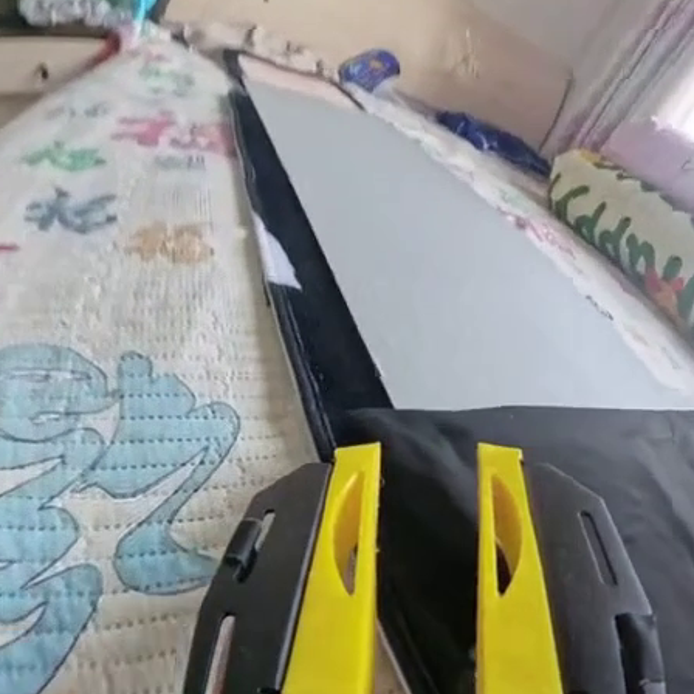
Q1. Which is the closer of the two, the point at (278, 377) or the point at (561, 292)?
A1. the point at (278, 377)

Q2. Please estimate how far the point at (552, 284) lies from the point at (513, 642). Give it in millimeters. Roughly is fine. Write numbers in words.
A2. seven hundred sixty-six millimetres

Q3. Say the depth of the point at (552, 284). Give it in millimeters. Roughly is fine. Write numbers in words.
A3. seven hundred twenty-five millimetres

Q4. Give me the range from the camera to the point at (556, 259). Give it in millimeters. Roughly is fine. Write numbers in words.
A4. nine hundred thirty-five millimetres

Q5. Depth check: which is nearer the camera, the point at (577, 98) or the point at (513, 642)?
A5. the point at (513, 642)

